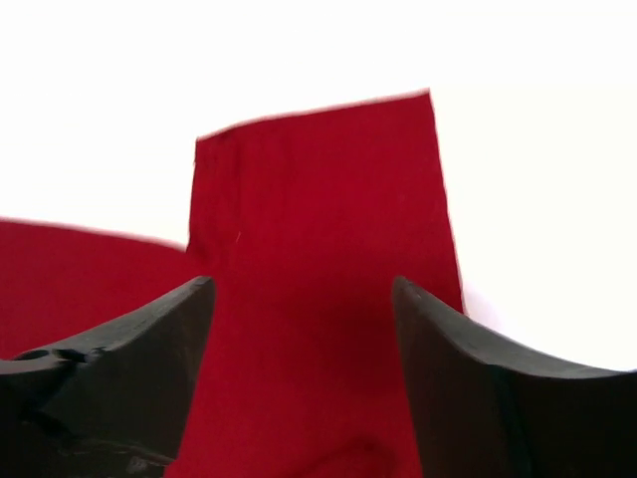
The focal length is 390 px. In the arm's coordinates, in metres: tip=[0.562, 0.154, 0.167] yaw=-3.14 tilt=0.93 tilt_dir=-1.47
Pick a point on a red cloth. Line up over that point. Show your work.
Red cloth: at (317, 206)
Going straight down, the gripper lands at: (336, 274)
Gap right in the picture ≈ -0.014 m
Gap up in the picture ≈ 0.050 m
Picture right, in the arm's axes = (cos(yaw), sin(yaw)) = (cos(-3.14), sin(-3.14)) = (-1.000, -0.002)
Picture up, in the arm's axes = (-sin(yaw), cos(yaw)) = (0.002, -1.000)
Move = gap right · picture right + gap up · picture up = -0.014 · (-1.000, -0.002) + 0.050 · (0.002, -1.000) = (0.014, -0.050) m
Goal = tip + move = (0.562, 0.154) + (0.014, -0.050) = (0.576, 0.104) m
Distance to move = √(0.014² + (-0.050)²) = 0.052 m
Lined up already (within 0.02 m)? 0.052 ≥ 0.02, so no
